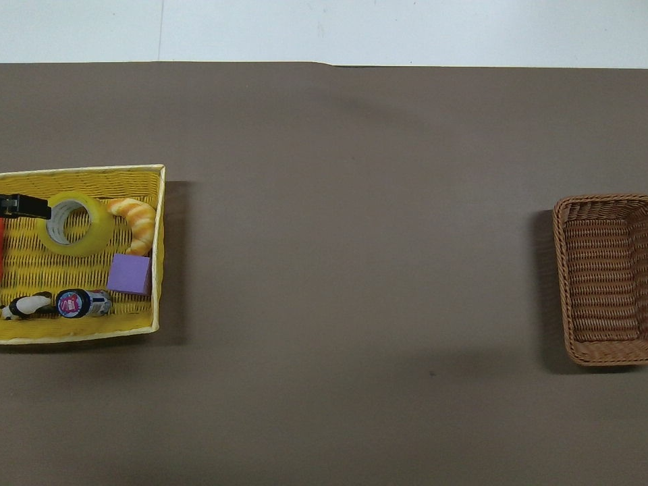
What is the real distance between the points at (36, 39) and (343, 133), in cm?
65.4
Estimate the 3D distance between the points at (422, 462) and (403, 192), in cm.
49.5
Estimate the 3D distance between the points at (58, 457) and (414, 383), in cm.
64.2
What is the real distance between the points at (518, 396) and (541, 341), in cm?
10.9
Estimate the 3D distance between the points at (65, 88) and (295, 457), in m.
0.84
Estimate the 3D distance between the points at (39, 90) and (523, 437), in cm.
114.8
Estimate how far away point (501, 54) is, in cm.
94.4
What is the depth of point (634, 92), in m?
0.93
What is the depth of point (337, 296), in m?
0.86
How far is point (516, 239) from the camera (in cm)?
88.7
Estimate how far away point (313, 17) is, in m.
0.95
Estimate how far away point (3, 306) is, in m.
0.82
